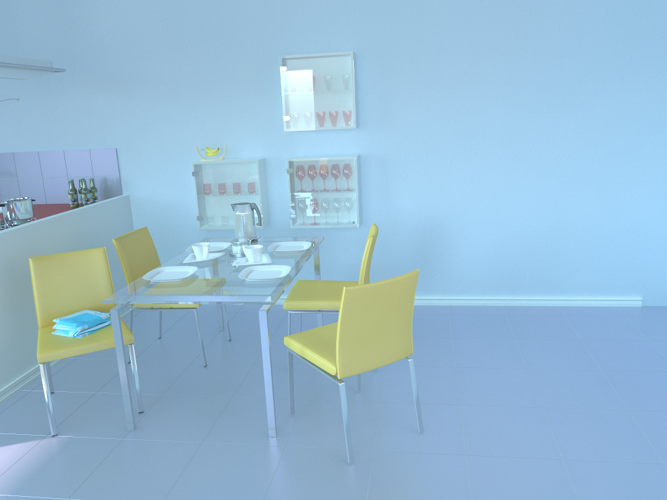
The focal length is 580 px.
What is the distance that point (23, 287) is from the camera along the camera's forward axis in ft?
9.73

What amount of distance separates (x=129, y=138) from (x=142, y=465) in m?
2.42

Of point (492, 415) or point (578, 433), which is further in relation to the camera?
point (492, 415)

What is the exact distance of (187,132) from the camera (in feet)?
12.7

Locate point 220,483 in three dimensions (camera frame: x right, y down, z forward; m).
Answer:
(-0.41, 0.85, 2.11)

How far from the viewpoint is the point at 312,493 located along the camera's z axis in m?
2.03

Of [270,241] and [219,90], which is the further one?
[219,90]

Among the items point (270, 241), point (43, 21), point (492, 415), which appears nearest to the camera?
point (492, 415)

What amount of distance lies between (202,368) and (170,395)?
0.30 m

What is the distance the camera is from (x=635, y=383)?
106 inches

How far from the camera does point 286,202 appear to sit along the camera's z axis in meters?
3.88

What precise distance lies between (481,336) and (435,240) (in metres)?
0.75

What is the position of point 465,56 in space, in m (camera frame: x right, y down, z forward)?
(0.80, -1.17, 3.49)

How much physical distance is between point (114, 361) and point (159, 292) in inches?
40.1

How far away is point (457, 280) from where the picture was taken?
151 inches

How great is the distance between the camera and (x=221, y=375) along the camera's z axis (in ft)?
9.78

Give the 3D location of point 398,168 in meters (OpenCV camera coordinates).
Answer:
(0.42, -0.52, 3.72)

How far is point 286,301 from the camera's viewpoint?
2913 mm

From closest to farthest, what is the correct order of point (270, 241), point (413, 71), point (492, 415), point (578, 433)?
point (578, 433)
point (492, 415)
point (270, 241)
point (413, 71)

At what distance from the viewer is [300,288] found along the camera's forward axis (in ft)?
10.2

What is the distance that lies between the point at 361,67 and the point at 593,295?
6.81 ft

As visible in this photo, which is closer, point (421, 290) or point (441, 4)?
point (441, 4)

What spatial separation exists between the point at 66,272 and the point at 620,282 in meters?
3.24
